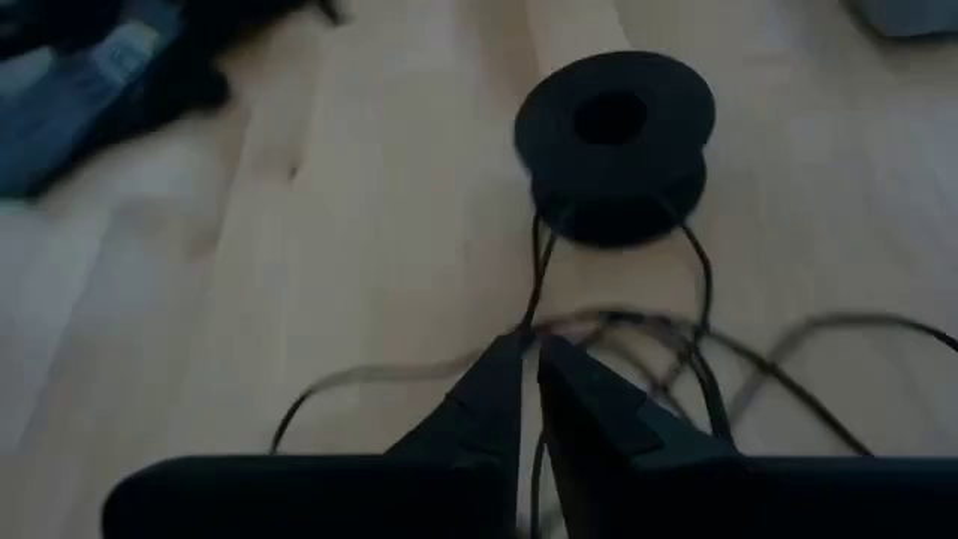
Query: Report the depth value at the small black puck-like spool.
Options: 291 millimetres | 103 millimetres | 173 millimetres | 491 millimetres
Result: 173 millimetres
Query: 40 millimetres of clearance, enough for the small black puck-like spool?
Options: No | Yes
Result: No
